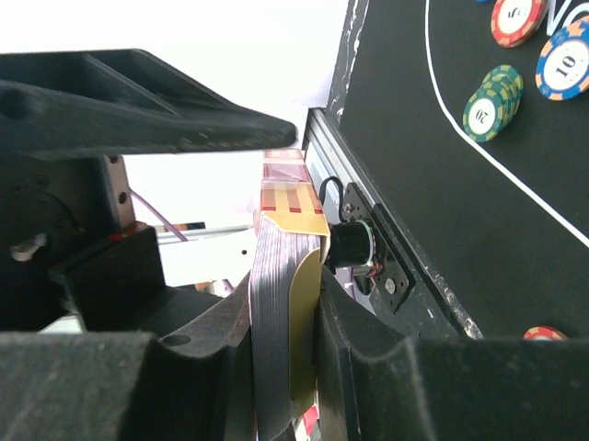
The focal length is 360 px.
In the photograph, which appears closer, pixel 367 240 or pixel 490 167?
pixel 490 167

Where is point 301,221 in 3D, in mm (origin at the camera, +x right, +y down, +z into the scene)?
(2, -1, 111)

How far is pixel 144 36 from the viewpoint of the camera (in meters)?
0.53

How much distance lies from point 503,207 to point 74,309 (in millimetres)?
304

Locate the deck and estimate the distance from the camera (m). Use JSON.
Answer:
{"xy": [272, 276], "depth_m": 0.095}

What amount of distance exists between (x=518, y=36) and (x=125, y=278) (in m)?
0.29

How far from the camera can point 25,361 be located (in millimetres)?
34

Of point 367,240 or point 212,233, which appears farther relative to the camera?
point 212,233

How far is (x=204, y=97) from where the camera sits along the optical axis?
0.449ft

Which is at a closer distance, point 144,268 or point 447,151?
point 144,268

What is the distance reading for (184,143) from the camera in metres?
0.11

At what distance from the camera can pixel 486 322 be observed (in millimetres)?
320

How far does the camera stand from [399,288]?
0.45 meters

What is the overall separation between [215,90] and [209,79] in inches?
0.85

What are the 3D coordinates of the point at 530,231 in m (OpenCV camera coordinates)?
(0.178, 0.006, 0.270)

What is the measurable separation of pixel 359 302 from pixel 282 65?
0.59 m

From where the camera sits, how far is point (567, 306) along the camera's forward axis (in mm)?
248

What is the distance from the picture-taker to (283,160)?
0.17 meters
